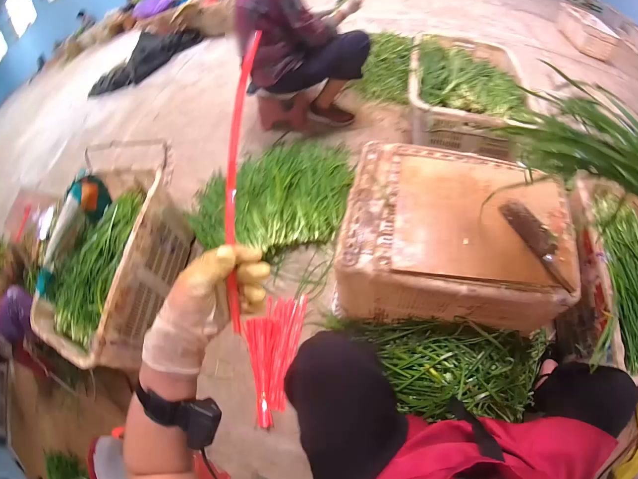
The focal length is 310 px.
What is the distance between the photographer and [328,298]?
97.0 centimetres

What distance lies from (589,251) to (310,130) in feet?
4.054

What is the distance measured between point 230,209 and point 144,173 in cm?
83.1

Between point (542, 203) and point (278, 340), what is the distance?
86.7cm

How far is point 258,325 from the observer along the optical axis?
0.951m

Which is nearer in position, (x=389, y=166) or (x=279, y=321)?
(x=389, y=166)

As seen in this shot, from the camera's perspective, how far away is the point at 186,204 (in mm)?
1251

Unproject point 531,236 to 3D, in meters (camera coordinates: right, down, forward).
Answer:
(0.479, -0.001, 0.570)

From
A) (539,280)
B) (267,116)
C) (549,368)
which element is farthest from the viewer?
(267,116)

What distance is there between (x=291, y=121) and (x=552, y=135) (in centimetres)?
118.0

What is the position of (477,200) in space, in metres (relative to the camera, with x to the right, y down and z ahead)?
(0.367, -0.089, 0.638)

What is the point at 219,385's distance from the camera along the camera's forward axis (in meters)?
0.896

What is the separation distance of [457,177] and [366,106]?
89.7cm

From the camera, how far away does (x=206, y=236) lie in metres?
1.145

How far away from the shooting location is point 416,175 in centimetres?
70.8

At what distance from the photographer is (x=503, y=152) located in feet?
3.254

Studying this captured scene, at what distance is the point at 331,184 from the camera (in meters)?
1.150

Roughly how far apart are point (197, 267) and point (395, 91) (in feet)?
4.815

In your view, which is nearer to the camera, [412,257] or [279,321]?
[412,257]

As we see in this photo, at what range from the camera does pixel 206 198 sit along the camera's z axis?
1149 millimetres

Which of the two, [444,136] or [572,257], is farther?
[444,136]

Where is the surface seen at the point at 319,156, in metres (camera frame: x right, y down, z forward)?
(-0.001, -0.351, 1.267)

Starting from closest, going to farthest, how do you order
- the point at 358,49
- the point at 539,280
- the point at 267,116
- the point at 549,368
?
1. the point at 539,280
2. the point at 549,368
3. the point at 358,49
4. the point at 267,116
